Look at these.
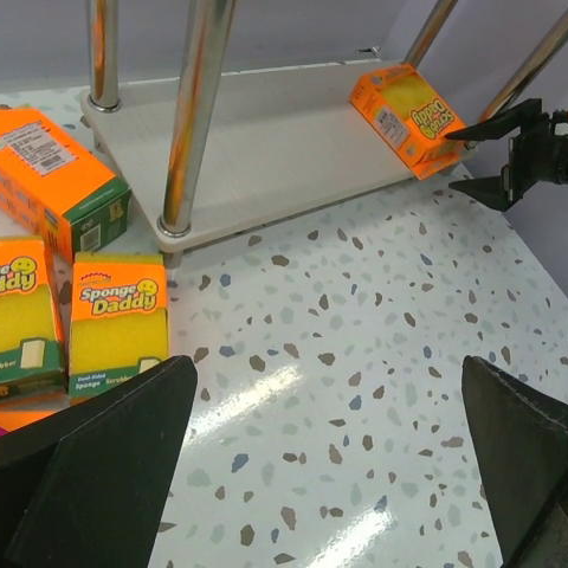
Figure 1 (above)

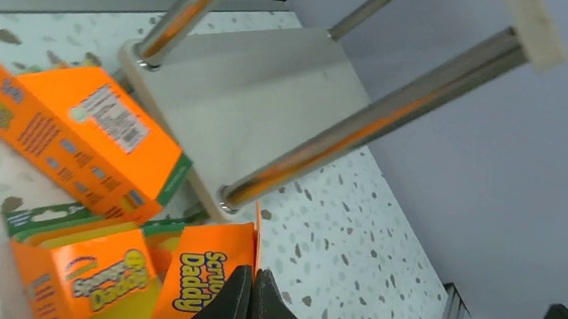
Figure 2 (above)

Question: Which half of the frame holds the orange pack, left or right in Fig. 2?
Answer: left

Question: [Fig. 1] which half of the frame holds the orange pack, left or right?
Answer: right

